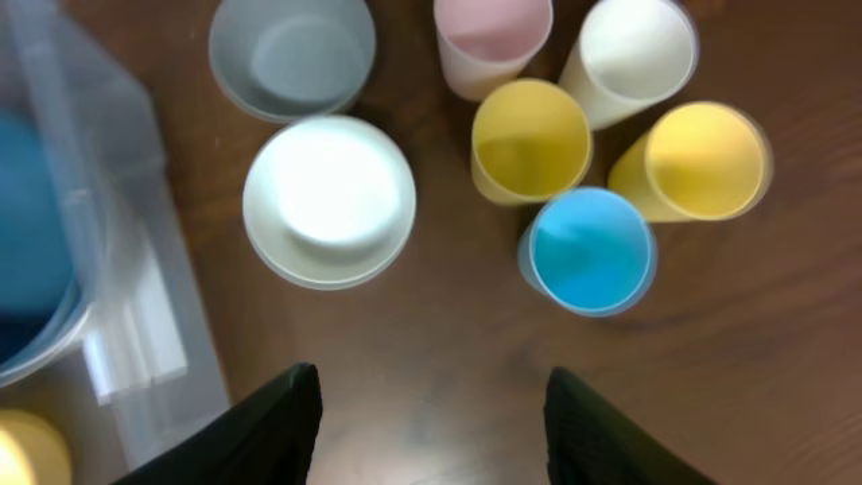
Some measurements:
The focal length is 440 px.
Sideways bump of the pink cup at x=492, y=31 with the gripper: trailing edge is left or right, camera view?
left
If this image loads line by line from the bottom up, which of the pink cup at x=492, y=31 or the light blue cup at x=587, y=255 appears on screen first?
the light blue cup
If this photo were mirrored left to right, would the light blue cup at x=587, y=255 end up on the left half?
yes
